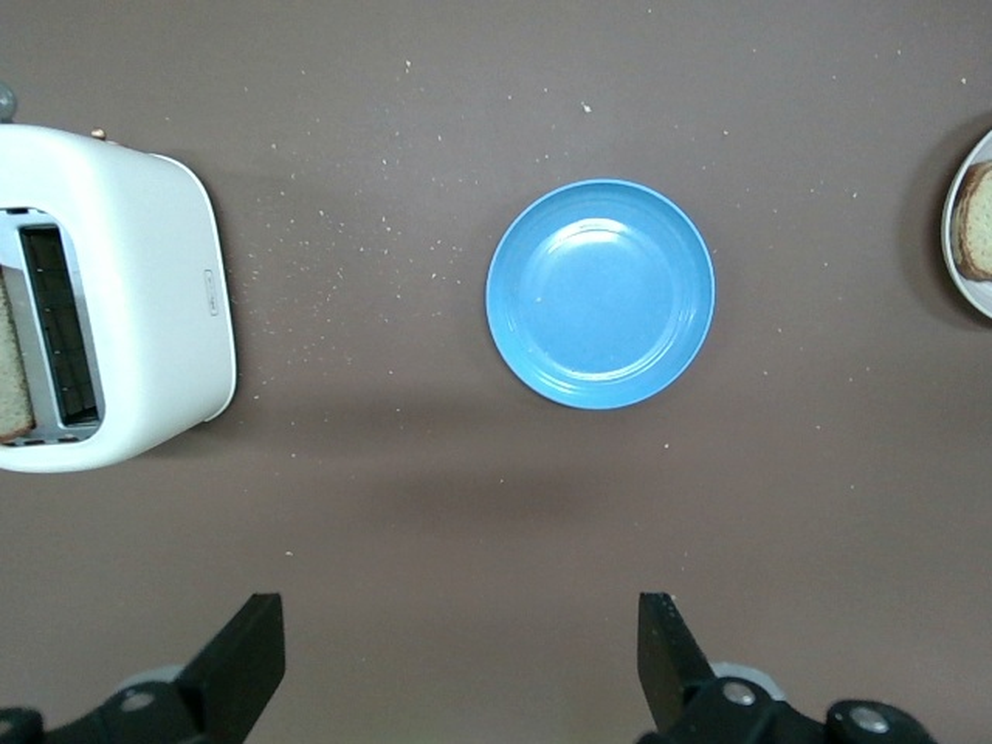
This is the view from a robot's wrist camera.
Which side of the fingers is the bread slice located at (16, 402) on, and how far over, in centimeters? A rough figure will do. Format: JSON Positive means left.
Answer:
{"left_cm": 30}
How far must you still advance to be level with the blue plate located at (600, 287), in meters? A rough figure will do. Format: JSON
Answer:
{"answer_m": 0.38}
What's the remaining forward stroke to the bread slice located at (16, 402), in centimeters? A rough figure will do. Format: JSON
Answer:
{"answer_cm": 22}
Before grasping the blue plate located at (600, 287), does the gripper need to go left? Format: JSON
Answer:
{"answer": false}
